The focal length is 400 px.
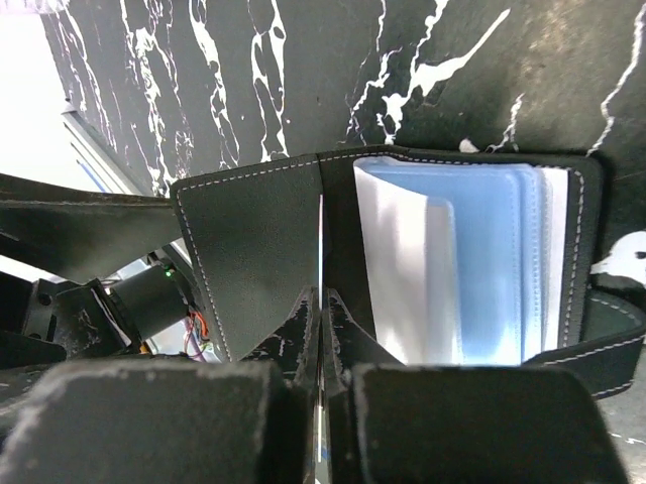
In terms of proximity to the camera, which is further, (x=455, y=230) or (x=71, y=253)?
(x=71, y=253)

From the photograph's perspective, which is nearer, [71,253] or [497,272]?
[497,272]

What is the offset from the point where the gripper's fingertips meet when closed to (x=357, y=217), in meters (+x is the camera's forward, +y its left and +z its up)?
(0.001, -0.013, 0.030)

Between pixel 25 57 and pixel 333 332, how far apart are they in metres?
0.545

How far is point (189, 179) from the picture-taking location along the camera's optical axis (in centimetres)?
14.5

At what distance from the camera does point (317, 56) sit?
0.516 ft

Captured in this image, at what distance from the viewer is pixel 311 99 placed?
0.170 m

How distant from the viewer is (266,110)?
19.6cm

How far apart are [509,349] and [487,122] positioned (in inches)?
2.85

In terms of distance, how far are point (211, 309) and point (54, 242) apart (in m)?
0.067

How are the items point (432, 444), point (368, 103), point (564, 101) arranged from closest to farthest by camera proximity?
point (432, 444)
point (564, 101)
point (368, 103)

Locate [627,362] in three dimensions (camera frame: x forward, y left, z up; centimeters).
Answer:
(11.2, -8.6, -3.3)

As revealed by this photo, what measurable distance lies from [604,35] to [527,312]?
77 mm

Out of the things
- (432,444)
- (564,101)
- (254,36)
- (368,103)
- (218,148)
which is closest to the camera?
(432,444)

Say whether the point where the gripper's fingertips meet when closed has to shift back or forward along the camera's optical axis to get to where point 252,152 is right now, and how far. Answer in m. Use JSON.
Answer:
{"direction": "forward", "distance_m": 0.072}

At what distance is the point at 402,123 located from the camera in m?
0.142

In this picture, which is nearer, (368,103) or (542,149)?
(542,149)

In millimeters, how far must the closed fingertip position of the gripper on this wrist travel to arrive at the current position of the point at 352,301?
18

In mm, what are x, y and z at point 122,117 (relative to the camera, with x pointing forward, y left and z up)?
(354, 184, 116)

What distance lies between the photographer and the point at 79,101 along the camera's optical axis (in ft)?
1.429

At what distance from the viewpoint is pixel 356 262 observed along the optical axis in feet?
0.511

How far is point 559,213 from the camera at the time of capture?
0.108 meters

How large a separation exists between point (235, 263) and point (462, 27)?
112mm

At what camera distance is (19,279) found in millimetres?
178

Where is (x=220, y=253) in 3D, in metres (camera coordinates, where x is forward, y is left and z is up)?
(0.155, 0.042, -0.003)

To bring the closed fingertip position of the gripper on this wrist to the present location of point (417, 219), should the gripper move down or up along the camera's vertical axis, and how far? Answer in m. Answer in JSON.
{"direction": "up", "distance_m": 0.027}
